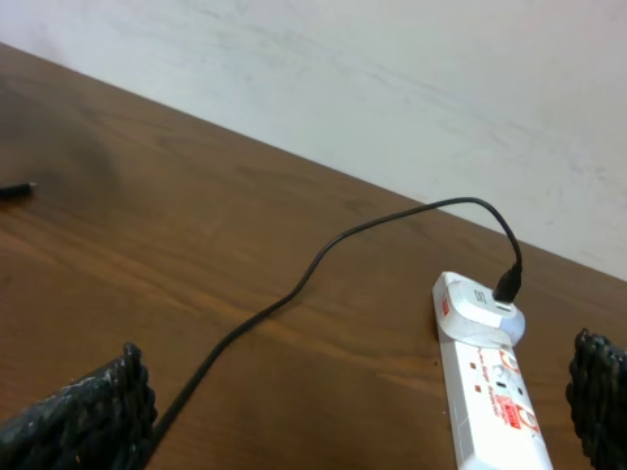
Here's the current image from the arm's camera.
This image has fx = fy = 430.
How far ahead, along the approach direction, is the socket at pixel 493,391 from the gripper fingers? Give it in millimeters. Just the number. -> 166
how far left or right do the fingers have to go to be in line with the socket at pixel 493,391
Give it in millimeters. Just the number. Use signs: + is left. -> -104
What's the gripper-frame vertical offset between the gripper's line and the socket at pixel 493,391? Give it in millimeters. Just the number. Positive means up. -> -166
